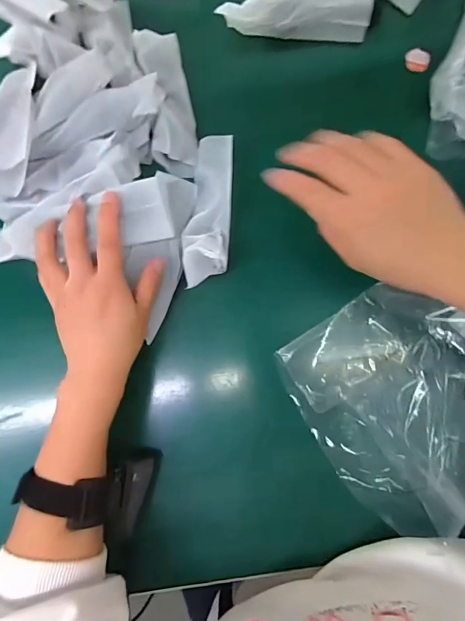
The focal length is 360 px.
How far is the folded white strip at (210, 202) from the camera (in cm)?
33.2
